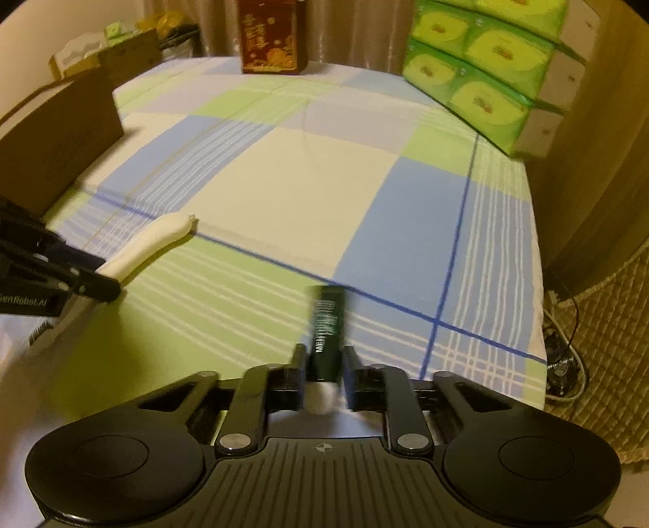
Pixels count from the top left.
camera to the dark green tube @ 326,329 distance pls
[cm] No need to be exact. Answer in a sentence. The dark green tube @ 326,329 has a depth from the camera of 14 centimetres.
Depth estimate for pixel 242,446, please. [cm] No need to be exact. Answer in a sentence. In camera coordinates, pixel 242,446 has a depth of 6 centimetres.
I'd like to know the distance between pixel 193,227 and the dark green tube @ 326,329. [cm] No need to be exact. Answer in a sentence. Pixel 193,227 and the dark green tube @ 326,329 are 15 centimetres apart.
